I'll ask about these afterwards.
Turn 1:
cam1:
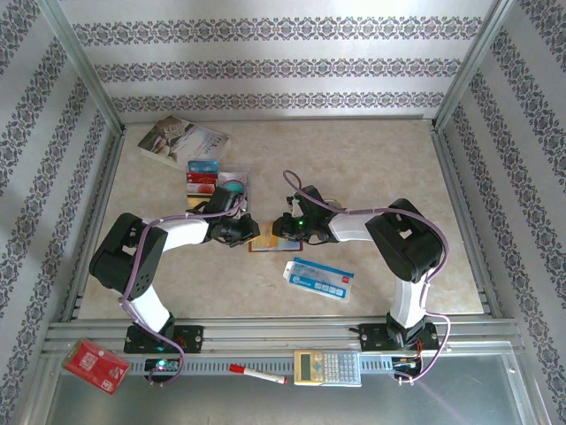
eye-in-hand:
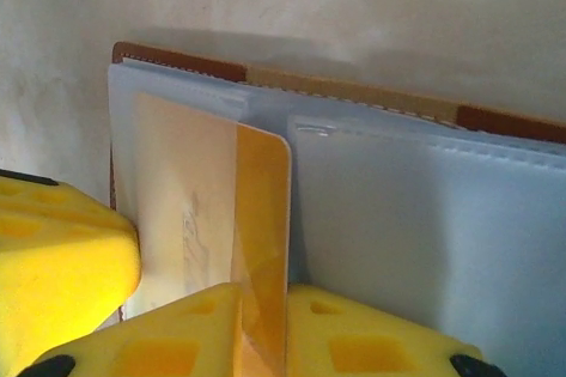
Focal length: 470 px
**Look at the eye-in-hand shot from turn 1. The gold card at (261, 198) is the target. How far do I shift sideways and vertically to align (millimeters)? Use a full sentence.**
Along its own axes, the gripper should go toward the gold card at (261, 198) by 1 mm left and 23 mm up.

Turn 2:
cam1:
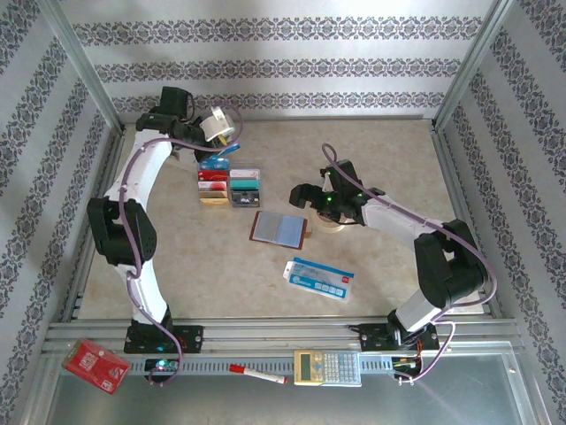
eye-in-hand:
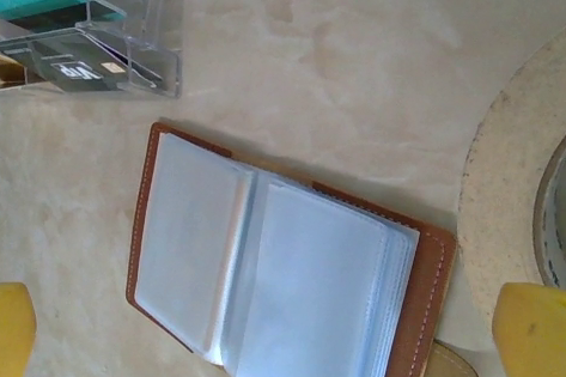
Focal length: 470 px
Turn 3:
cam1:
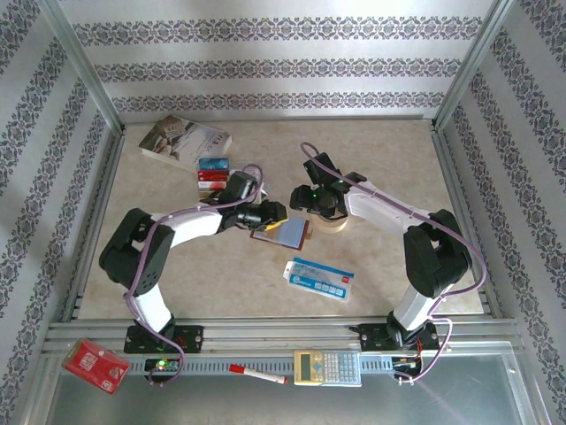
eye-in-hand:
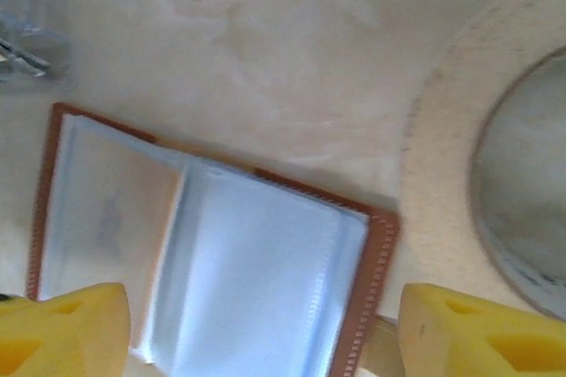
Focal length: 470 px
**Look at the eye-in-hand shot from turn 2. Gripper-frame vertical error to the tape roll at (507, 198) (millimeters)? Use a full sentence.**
In the wrist view, the vertical jog that puts the tool tip in line with the tape roll at (507, 198) is 6 mm up.

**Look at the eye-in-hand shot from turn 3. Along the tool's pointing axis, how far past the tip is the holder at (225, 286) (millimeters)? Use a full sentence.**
Ignoring sideways offset, the holder at (225, 286) is ahead of the fingertips along the approach axis by 70 mm.

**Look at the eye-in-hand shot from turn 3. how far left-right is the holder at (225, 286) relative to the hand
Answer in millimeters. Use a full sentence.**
The off-center distance of the holder at (225, 286) from the gripper centerline is 15 mm left.

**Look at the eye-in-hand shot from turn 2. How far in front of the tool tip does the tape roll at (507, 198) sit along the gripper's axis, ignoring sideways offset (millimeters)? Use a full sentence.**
The approach depth from the fingertips to the tape roll at (507, 198) is about 30 mm.

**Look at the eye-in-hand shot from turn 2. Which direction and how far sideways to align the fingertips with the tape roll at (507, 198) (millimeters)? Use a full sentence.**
To line the gripper up with the tape roll at (507, 198), it needs to move 61 mm right.

